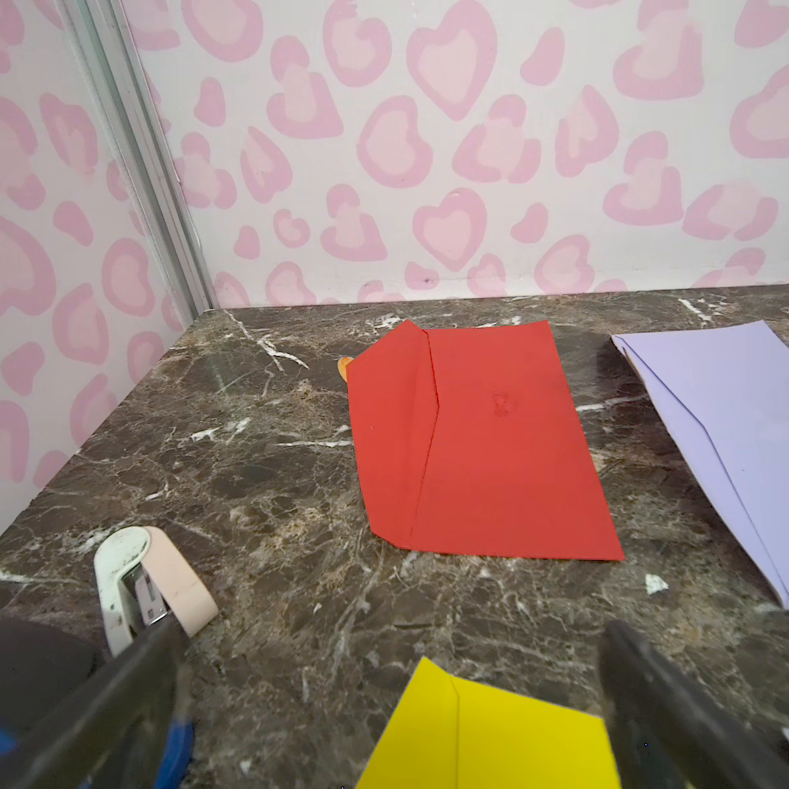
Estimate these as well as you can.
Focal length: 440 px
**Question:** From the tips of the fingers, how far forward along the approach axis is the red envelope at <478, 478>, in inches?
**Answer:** Close to 5.8 in.

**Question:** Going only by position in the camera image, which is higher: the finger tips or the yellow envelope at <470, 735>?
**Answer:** The finger tips are higher in the camera image.

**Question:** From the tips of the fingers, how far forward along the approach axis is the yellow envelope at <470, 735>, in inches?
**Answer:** Close to 1.2 in.

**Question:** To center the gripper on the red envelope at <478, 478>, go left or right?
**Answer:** Should be right.

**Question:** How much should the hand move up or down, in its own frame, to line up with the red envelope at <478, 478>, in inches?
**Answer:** The up/down move of the end effector in its own frame that lines it up with the red envelope at <478, 478> is 2.8 in down.

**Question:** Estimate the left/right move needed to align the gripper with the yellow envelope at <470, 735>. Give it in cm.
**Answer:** Roughly 3.3 cm to the right for the yellow envelope at <470, 735>.

